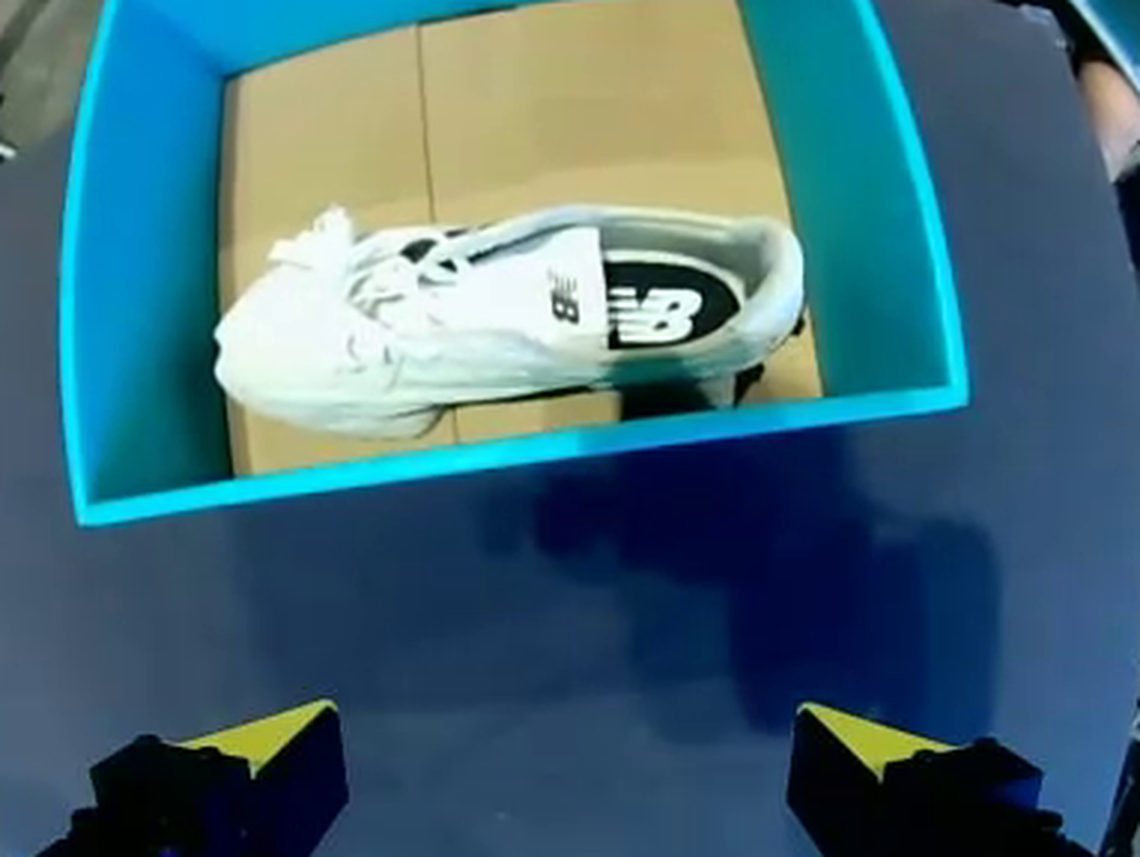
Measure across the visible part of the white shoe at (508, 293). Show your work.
Physical size: about 7.6 cm
Endpoints: (508, 219), (508, 401)
Size in pixels = 401 - 219 = 182 px
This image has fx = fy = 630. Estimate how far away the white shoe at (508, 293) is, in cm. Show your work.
Distance from the camera = focal length * physical size / size in pixels = 630 * 7.6 / 182 = 26.3 cm
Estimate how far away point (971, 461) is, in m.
0.343
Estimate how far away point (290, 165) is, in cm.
33.1
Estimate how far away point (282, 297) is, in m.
0.275
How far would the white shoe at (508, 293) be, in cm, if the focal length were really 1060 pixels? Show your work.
Distance from the camera = focal length * physical size / size in pixels = 1060 * 7.6 / 182 = 44.3 cm
